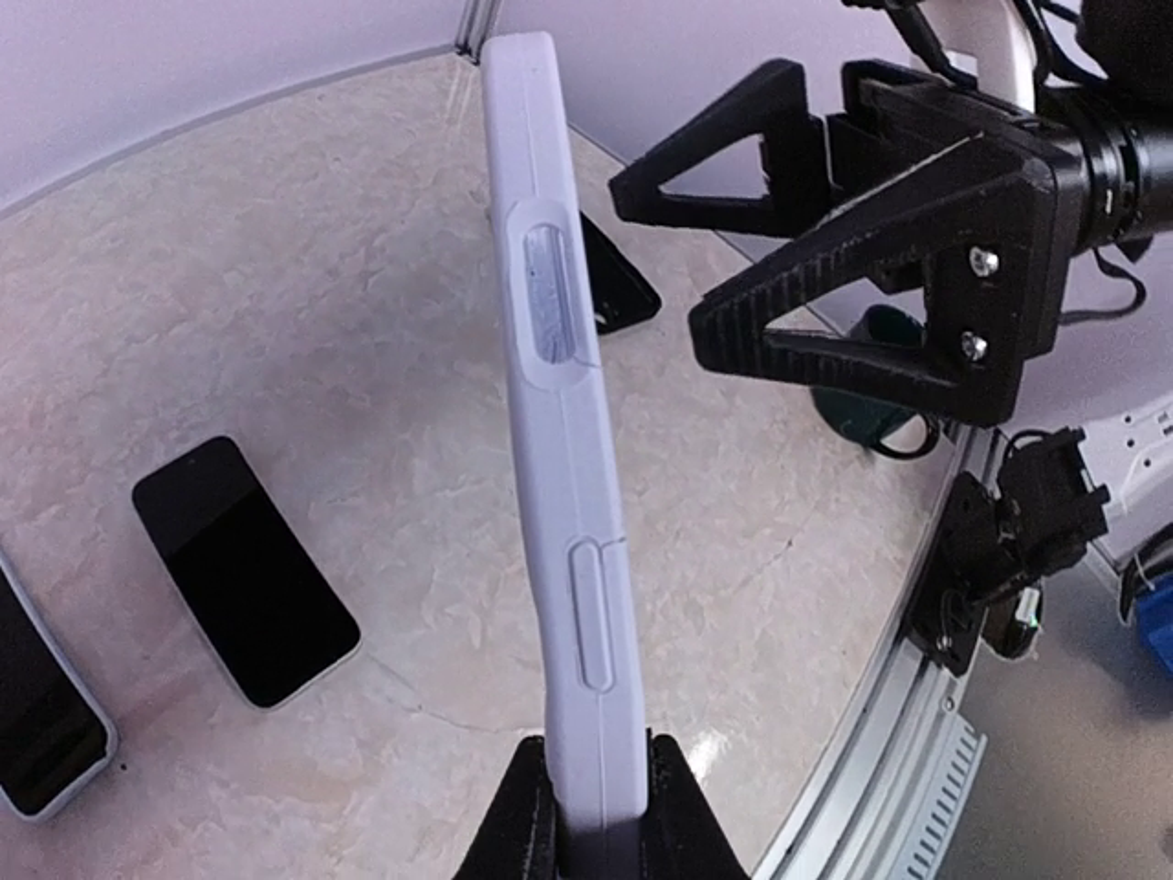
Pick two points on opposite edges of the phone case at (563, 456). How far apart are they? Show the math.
Real size ≈ 1.2 cm
Endpoints: (516, 461), (612, 451)
Apparent size = √((612 − 516)² + (461 − 451)²) = 97 px
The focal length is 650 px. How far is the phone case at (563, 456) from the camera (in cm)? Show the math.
Distance = focal length × real size / apparent size = 650 × 1.2 / 97 = 8.0 cm
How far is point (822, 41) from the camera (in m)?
0.495
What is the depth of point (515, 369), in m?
0.079
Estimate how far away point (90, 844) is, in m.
0.200
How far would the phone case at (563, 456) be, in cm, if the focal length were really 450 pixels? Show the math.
Distance = focal length × real size / apparent size = 450 × 1.2 / 97 = 5.6 cm
